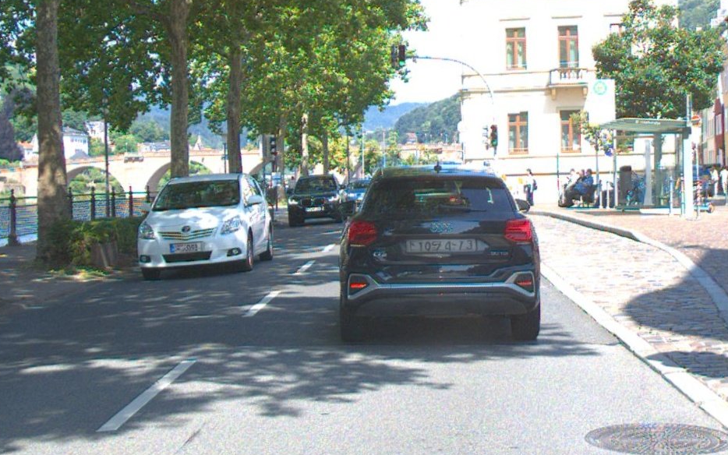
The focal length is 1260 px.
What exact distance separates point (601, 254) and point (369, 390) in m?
11.7

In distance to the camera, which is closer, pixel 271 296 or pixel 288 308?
pixel 288 308

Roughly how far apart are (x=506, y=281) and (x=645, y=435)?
3201 mm

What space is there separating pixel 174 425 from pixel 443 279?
10.8 feet

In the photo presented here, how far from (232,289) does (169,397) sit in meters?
8.86

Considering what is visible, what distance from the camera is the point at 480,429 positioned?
24.1 ft

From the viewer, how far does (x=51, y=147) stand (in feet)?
76.9

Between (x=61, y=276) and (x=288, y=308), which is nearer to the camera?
(x=288, y=308)

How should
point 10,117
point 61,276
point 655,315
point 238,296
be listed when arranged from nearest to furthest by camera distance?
point 655,315 < point 238,296 < point 61,276 < point 10,117

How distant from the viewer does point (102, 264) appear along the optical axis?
23027 mm

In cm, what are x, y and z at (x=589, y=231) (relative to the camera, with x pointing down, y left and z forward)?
(8, -482, 2673)

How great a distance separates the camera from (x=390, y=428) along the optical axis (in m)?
7.51

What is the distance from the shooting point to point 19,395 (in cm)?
932

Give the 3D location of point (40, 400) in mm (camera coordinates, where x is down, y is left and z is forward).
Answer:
(1142, 2232, 8974)

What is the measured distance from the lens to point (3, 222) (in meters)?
30.3

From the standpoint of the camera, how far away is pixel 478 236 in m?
10.4

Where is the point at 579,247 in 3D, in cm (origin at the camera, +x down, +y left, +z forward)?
(34, -383, 2217)

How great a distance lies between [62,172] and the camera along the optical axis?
23419 millimetres

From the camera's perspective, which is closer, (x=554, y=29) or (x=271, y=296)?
(x=271, y=296)

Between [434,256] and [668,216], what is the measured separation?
19.4 meters

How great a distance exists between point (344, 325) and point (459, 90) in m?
53.3

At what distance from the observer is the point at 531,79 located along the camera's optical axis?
6416cm

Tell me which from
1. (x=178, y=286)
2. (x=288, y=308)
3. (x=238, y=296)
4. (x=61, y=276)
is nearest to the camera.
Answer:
(x=288, y=308)
